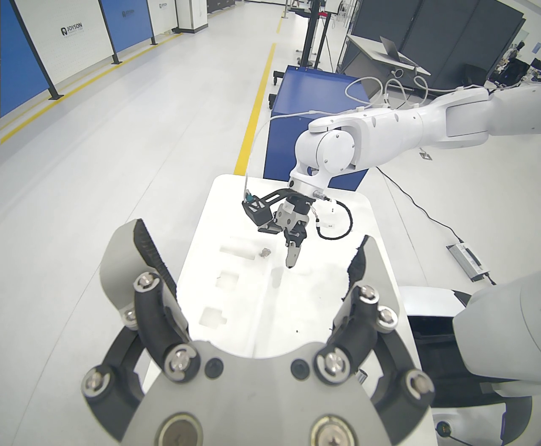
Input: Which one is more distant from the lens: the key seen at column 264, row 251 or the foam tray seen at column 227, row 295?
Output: The key lies farther out.
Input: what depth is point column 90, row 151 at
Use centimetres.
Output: Somewhere near 173.1 centimeters.
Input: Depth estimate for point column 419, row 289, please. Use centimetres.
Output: It's roughly 85.3 centimeters from the lens.
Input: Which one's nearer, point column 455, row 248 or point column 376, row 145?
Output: Going with point column 376, row 145.
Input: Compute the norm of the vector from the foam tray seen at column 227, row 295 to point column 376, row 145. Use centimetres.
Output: It's about 43.6 centimeters.
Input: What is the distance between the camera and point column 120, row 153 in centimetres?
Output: It's 175.0 centimeters away.
